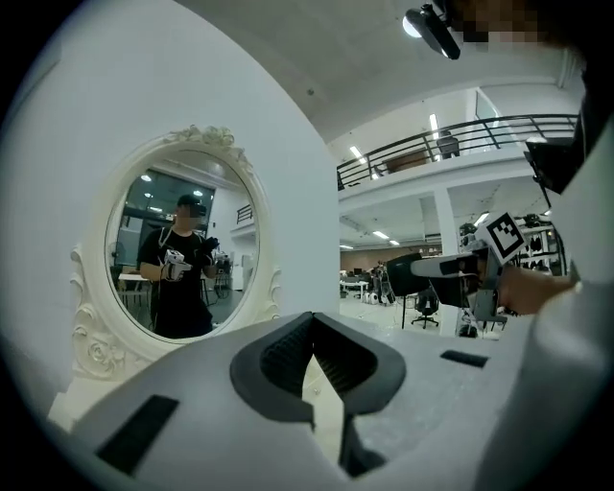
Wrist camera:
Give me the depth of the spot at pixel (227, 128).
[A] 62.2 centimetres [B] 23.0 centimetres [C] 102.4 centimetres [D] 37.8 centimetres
D
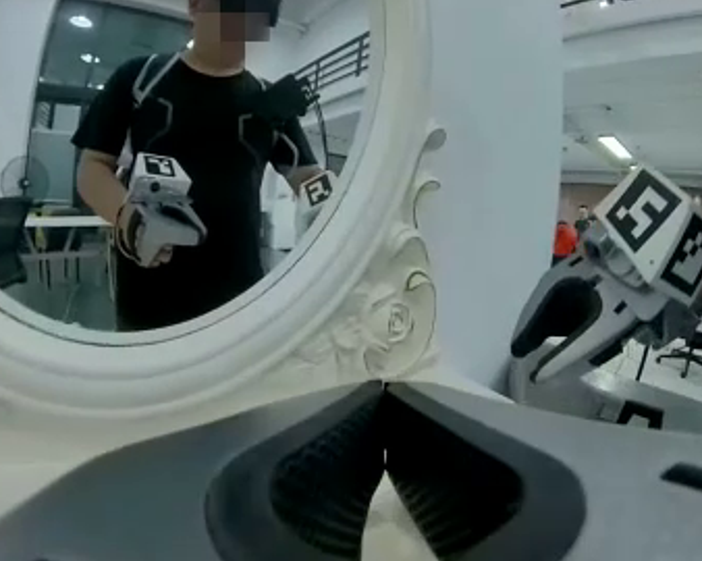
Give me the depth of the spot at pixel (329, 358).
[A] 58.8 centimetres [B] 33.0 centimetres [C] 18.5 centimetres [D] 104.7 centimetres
B
